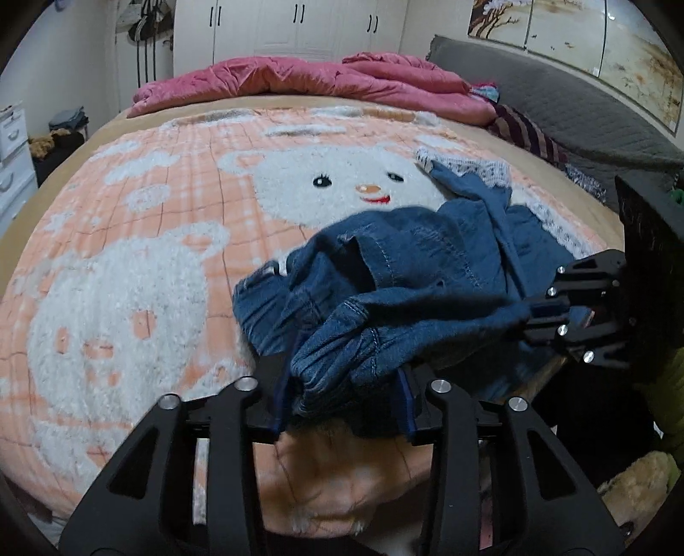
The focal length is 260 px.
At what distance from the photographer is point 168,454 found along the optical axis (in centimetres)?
4.3

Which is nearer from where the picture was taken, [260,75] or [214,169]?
[214,169]

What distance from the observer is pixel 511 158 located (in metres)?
0.67

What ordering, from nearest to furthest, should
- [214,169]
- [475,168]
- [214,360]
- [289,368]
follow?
[289,368]
[214,360]
[214,169]
[475,168]

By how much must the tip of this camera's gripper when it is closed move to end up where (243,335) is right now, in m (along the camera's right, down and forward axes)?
(-0.065, 0.006, 0.033)

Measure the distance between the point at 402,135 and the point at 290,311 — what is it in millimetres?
544

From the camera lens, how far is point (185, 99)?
691mm

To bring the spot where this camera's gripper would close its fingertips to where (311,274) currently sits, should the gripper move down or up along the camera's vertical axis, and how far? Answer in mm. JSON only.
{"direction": "up", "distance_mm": 34}

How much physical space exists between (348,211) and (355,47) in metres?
2.87

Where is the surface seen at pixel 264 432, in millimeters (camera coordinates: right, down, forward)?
(-22, 45, 62)

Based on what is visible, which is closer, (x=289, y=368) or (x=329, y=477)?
(x=289, y=368)

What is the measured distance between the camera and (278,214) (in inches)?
10.50

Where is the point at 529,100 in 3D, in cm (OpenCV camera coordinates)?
(114.4, -105.2, 102.9)

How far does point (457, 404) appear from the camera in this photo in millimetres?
66

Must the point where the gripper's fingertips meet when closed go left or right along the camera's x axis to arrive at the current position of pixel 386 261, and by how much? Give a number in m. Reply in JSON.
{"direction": "right", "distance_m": 0.025}

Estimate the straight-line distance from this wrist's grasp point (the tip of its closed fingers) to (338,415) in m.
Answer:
0.05

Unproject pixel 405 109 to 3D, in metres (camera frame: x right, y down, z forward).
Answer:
(0.263, -0.666, 0.900)

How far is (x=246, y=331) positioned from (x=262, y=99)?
92.0cm

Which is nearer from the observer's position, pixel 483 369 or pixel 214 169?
pixel 483 369

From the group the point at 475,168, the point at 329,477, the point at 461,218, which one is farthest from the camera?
the point at 475,168

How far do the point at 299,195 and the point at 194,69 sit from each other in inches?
101.16

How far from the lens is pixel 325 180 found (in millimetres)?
333

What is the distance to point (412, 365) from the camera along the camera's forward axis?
0.302 feet

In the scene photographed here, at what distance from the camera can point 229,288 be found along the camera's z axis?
188 mm

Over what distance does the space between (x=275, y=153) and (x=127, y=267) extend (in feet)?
0.93

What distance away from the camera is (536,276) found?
24.5cm
